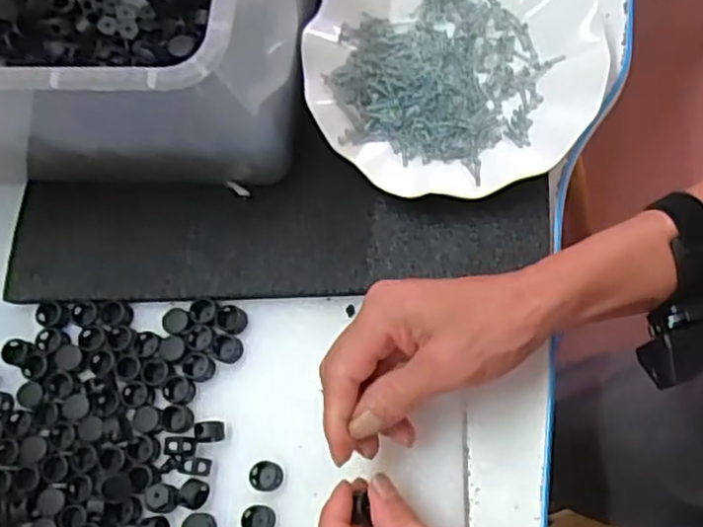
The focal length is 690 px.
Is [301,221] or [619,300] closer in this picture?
[619,300]

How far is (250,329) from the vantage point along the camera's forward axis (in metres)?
0.445

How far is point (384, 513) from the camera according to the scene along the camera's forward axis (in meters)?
0.346

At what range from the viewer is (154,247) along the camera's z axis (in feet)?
1.542

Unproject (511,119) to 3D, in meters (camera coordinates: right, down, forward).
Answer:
(0.102, -0.089, 0.435)

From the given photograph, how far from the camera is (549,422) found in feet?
1.276

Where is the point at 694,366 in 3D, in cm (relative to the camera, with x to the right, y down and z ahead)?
(19.5, 5.8, 35.8)

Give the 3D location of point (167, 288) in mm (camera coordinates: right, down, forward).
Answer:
(-109, 19, 462)

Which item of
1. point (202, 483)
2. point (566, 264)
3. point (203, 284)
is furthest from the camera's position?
point (203, 284)

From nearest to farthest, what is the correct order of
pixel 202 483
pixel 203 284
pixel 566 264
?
1. pixel 566 264
2. pixel 202 483
3. pixel 203 284

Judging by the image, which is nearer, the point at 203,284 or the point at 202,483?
the point at 202,483

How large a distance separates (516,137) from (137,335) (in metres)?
0.264

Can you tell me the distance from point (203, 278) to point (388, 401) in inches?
6.53

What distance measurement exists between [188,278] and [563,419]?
28.4cm

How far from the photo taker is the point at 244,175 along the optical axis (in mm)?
458

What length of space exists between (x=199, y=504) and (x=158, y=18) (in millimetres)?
319

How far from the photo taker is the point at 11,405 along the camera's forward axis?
46.4 cm

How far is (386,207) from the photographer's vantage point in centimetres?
43.7

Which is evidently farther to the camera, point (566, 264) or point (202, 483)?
point (202, 483)

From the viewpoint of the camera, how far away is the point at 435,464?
0.388m

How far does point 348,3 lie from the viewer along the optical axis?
47.3cm

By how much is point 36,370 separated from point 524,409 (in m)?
0.299

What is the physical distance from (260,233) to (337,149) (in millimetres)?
71
